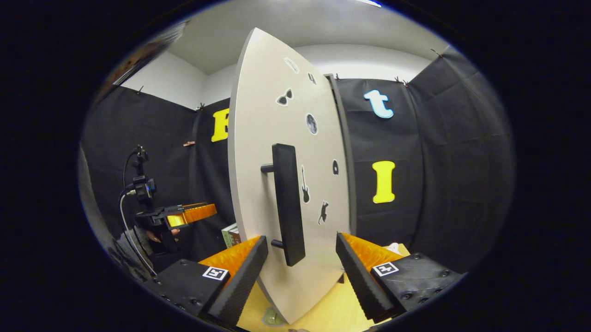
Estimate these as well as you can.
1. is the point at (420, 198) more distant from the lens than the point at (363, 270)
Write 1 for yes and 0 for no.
1
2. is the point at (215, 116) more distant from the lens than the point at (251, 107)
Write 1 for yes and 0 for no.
1
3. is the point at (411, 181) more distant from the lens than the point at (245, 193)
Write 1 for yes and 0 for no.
1
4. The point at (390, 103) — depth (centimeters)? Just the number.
79.3
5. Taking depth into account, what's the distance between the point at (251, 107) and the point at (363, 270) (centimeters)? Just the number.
20.5
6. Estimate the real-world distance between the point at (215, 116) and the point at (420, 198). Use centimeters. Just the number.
165.0
